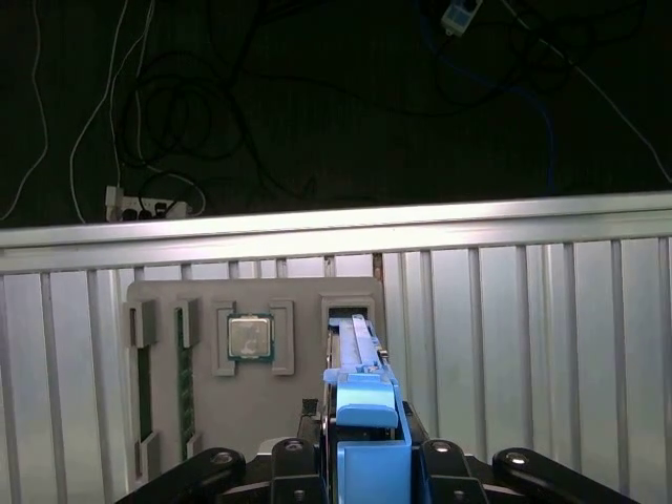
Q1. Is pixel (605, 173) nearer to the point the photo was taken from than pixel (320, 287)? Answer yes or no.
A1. no

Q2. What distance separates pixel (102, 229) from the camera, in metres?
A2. 0.344 m

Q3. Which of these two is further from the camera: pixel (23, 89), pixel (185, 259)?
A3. pixel (23, 89)

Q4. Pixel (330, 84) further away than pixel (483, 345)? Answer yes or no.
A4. yes

